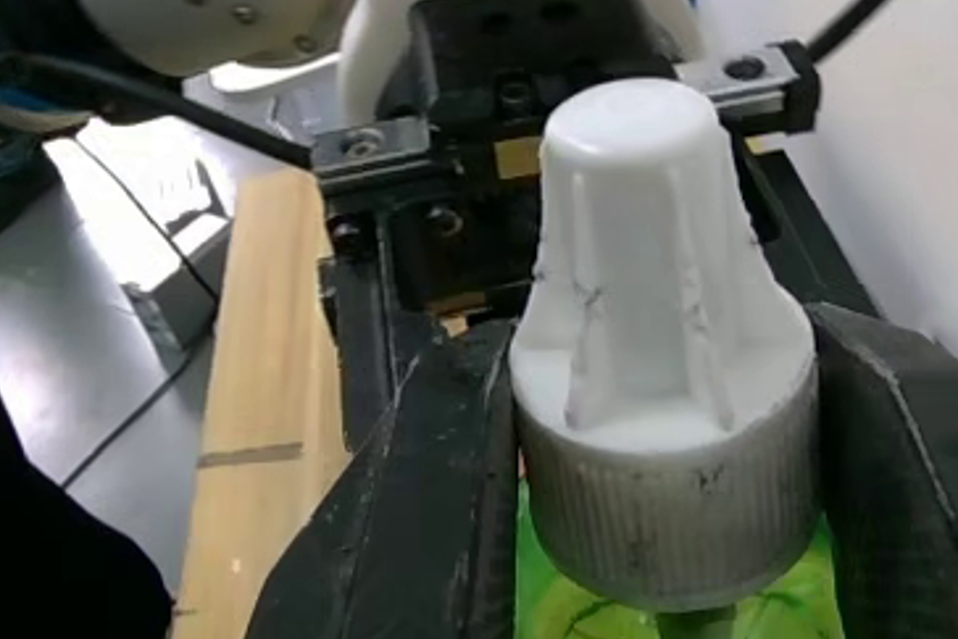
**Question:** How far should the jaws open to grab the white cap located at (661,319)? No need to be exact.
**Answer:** 26 mm.

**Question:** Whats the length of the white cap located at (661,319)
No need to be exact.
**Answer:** 46 mm.

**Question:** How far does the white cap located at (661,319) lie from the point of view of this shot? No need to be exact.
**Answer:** 82 mm.

